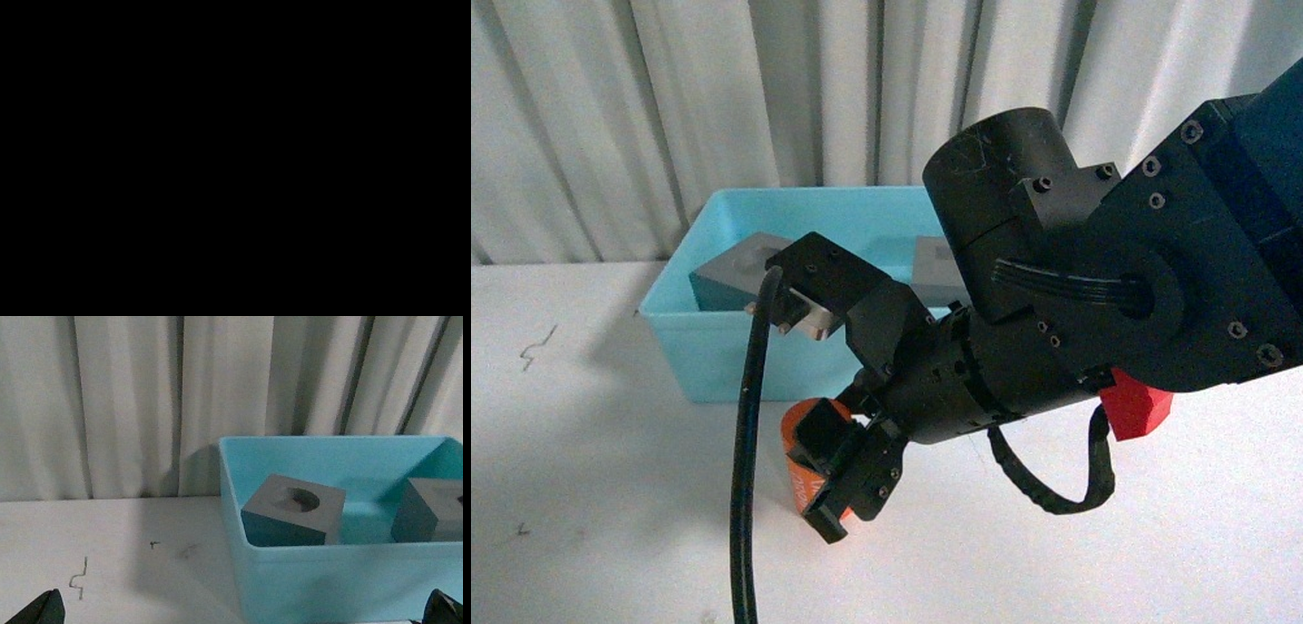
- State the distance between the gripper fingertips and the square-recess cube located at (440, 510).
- 437 mm
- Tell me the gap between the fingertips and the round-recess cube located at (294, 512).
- 365 mm
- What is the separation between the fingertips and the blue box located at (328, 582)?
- 318 mm
